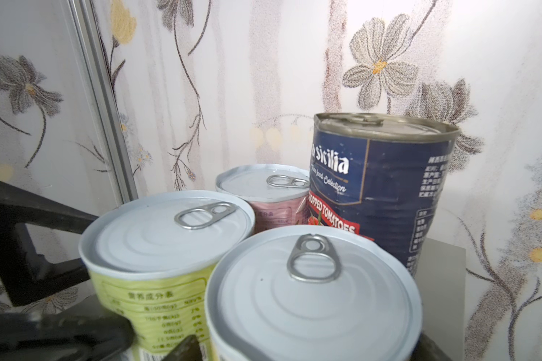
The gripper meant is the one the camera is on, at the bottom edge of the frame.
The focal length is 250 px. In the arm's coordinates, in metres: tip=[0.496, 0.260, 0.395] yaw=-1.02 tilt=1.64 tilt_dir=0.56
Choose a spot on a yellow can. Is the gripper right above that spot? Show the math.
Yellow can: at (312, 302)
Where the gripper would land: (302, 350)
Offset right in the image: about 0.003 m
Offset up in the image: about -0.002 m
Image right, in the arm's axes = (cos(yaw), sin(yaw)) = (cos(-1.02), sin(-1.02)) = (0.523, -0.852)
Image up, in the arm's axes = (-sin(yaw), cos(yaw)) = (0.852, 0.523)
Move = offset right * image right + offset up * image up = 0.003 * (0.523, -0.852) + (-0.002) * (0.852, 0.523) = (0.000, -0.004) m
New position = tip + move = (0.496, 0.260) + (0.000, -0.004) = (0.496, 0.256) m
Distance to move = sqrt(0.000^2 + (-0.004)^2) = 0.004 m
Lined up (within 0.02 m)? 0.004 < 0.02, so yes
